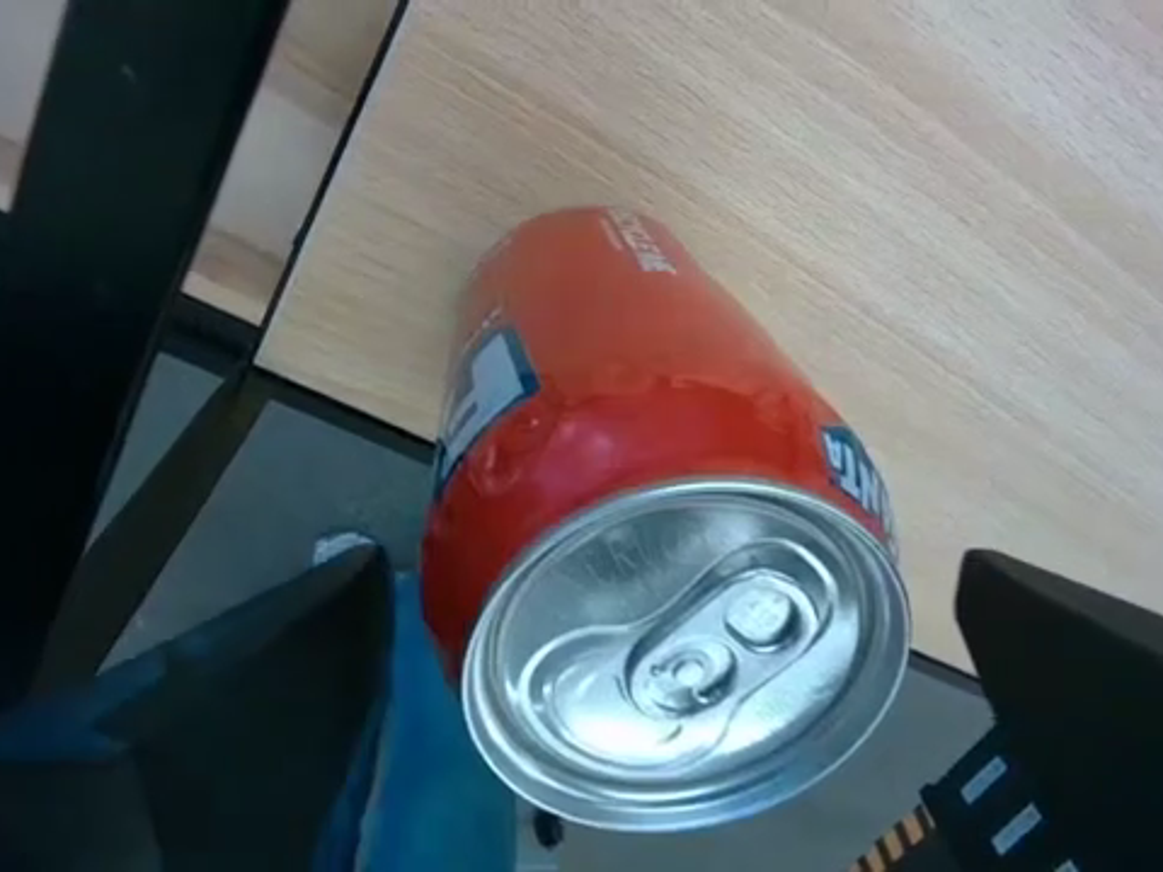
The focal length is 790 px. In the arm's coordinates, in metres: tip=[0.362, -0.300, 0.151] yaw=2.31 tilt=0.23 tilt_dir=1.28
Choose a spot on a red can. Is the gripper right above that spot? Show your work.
Red can: at (636, 534)
Spot straight below the gripper: (678, 579)
Offset right in the image ≈ -0.009 m
Offset up in the image ≈ 0.019 m
Image right, in the arm's axes = (cos(yaw), sin(yaw)) = (cos(2.31), sin(2.31)) = (-0.674, 0.739)
Image up, in the arm's axes = (-sin(yaw), cos(yaw)) = (-0.739, -0.674)
Move = offset right × image right + offset up × image up = -0.009 × (-0.674, 0.739) + 0.019 × (-0.739, -0.674) = (-0.008, -0.019) m
Target = tip + move = (0.362, -0.300) + (-0.008, -0.019) = (0.354, -0.319) m
Length of the move = √((-0.008)² + (-0.019)²) = 0.021 m
Lined up (within 0.02 m)? 0.021 ≥ 0.02, so no
